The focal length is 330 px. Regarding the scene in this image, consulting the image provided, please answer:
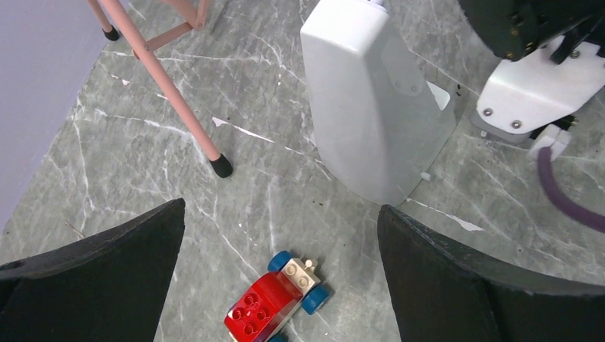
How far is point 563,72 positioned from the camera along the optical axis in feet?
0.701

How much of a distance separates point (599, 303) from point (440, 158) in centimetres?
28.9

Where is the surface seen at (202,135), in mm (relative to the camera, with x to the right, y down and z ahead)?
(-107, -38, 352)

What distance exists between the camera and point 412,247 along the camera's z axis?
10.6cm

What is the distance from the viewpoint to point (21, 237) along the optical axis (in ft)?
1.602

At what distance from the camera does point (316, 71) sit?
18.7 centimetres

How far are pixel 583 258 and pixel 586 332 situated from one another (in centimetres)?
28.3

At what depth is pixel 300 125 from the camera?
375 mm

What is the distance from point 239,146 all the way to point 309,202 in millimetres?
115

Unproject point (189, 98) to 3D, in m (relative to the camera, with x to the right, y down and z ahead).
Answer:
(-0.153, -0.098, 0.442)

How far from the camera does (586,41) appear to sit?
212mm

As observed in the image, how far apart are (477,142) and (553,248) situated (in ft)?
0.345

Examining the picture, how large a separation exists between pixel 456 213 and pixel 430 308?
232mm

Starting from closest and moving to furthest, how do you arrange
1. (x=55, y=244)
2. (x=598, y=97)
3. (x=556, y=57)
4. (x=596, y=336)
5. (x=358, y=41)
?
(x=596, y=336), (x=358, y=41), (x=556, y=57), (x=598, y=97), (x=55, y=244)

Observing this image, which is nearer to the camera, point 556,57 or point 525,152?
point 556,57

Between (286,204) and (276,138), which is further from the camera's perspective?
(276,138)

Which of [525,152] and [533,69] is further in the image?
[525,152]

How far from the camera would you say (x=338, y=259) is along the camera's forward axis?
324mm

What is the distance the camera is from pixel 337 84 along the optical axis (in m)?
0.183

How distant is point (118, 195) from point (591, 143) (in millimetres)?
520

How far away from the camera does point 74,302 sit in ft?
0.242

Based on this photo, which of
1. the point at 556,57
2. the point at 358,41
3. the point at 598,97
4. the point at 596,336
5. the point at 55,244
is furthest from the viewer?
the point at 55,244

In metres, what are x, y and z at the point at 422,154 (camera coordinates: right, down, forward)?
(0.100, -0.014, 0.280)
